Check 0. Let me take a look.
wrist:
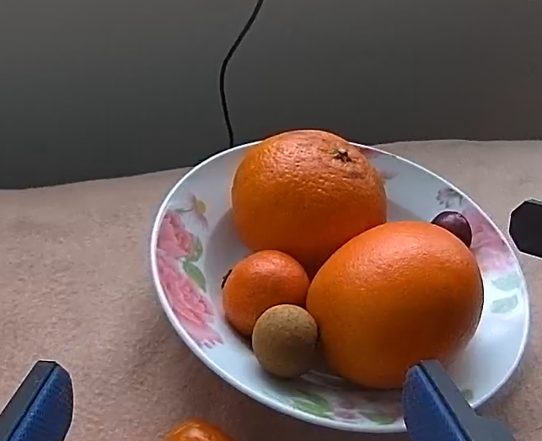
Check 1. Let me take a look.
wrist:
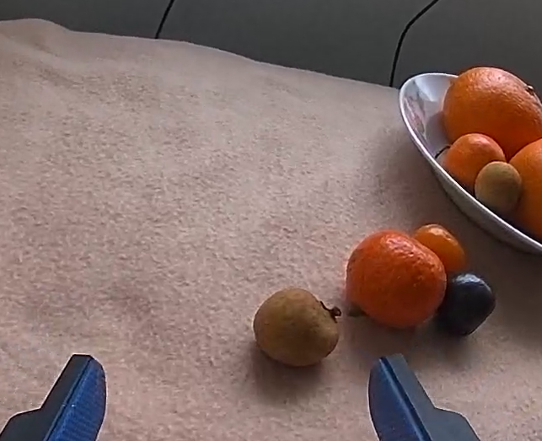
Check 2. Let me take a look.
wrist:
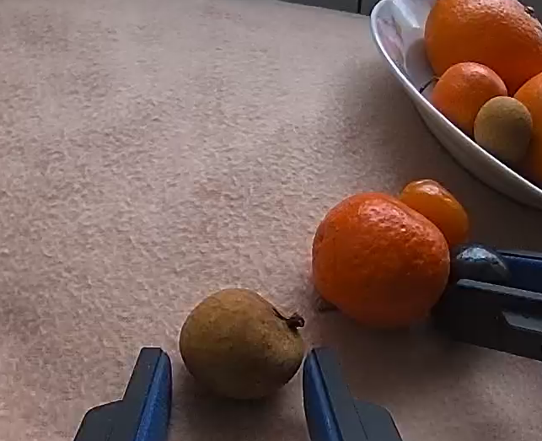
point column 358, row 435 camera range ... 8.6 centimeters
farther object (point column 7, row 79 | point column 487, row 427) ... point column 7, row 79
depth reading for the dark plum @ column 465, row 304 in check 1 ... 20.1 centimeters
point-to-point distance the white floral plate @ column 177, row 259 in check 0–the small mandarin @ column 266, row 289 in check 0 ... 4.4 centimeters
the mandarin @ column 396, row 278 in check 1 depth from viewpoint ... 18.8 centimeters
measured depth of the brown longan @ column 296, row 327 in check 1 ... 16.8 centimeters
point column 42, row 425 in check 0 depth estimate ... 9.1 centimeters
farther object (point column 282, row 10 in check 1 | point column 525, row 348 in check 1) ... point column 282, row 10 in check 1
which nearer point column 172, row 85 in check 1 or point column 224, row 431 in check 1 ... point column 224, row 431 in check 1
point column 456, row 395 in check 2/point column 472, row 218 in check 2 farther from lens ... point column 472, row 218 in check 2
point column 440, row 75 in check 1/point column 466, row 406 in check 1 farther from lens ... point column 440, row 75 in check 1
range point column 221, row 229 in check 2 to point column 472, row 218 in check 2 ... 10.6 centimeters
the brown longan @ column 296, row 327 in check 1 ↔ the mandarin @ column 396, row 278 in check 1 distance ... 4.5 centimeters
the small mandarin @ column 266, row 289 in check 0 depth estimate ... 19.9 centimeters
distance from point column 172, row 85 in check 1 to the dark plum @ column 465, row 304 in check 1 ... 19.4 centimeters
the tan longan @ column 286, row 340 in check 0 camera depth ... 17.7 centimeters
